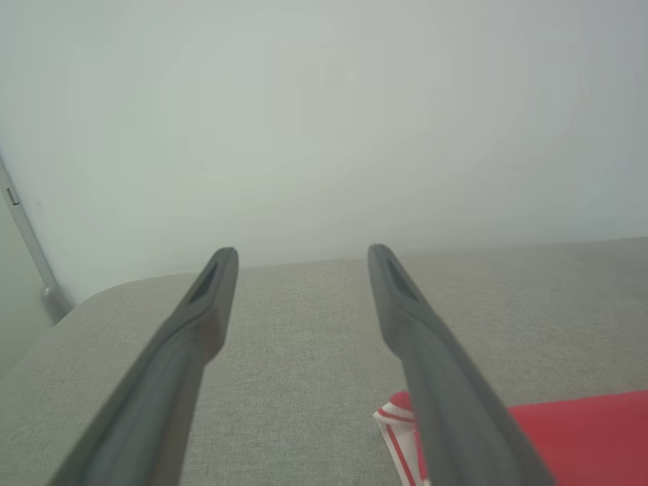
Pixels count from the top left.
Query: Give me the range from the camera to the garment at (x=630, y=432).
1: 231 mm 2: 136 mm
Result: 1: 231 mm
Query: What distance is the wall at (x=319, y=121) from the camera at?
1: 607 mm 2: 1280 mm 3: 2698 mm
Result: 1: 607 mm
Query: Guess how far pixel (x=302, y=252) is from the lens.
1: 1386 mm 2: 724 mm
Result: 2: 724 mm
